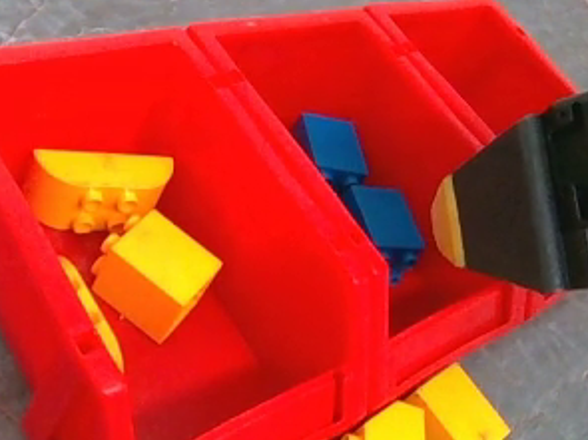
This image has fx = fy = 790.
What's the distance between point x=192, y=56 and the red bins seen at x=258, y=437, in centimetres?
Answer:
Around 15.9 centimetres.
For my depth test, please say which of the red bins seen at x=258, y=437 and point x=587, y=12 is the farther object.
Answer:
Looks like point x=587, y=12.
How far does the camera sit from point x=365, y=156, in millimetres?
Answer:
About 432 millimetres from the camera.
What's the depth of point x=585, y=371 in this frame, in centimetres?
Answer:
That's 45.0 centimetres.
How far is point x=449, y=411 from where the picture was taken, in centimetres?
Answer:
It's 34.2 centimetres away.
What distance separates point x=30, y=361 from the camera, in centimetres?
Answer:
Maybe 28.6 centimetres.
